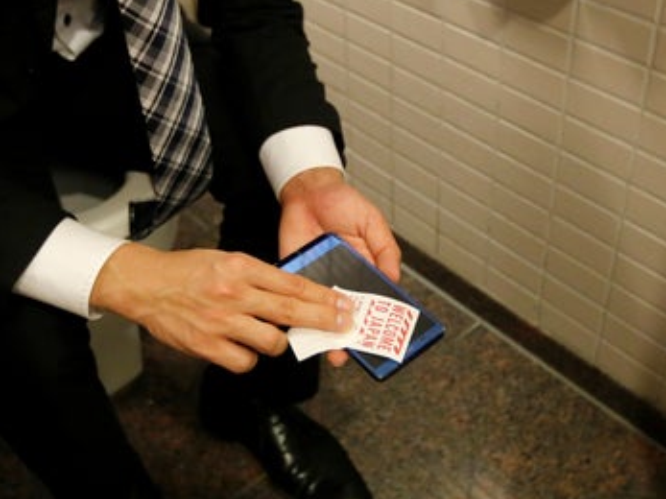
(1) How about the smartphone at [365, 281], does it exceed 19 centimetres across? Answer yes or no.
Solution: No
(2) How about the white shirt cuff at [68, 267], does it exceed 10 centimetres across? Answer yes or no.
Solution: No
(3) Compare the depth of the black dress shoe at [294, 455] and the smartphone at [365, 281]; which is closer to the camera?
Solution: The smartphone
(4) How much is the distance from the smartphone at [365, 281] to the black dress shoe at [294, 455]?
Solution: 42.2 centimetres
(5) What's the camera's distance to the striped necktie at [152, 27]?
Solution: 103.3 centimetres
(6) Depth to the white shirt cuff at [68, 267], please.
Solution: 94.3 centimetres
